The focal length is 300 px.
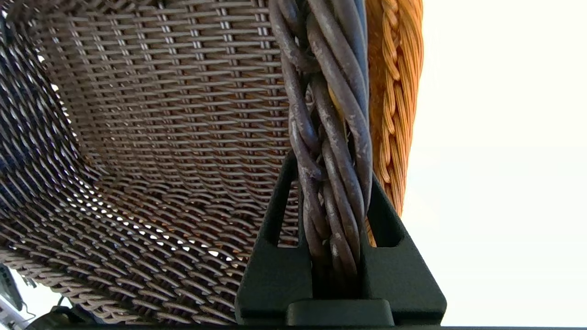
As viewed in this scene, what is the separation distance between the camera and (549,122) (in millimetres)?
272

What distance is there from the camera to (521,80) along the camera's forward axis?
10.47 inches

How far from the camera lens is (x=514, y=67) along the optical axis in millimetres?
264

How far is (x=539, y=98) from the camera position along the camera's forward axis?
26.7cm

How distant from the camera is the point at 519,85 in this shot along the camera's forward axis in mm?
267
